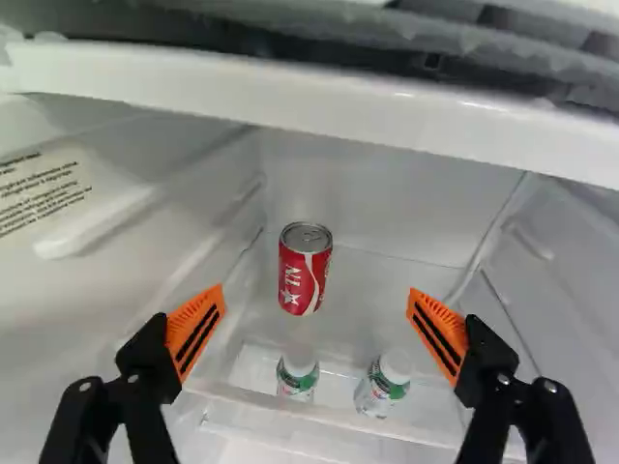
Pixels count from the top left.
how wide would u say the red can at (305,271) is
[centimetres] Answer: 5.4 centimetres
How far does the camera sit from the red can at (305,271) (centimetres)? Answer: 24.1 centimetres
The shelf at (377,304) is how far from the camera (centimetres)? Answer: 46.5 centimetres
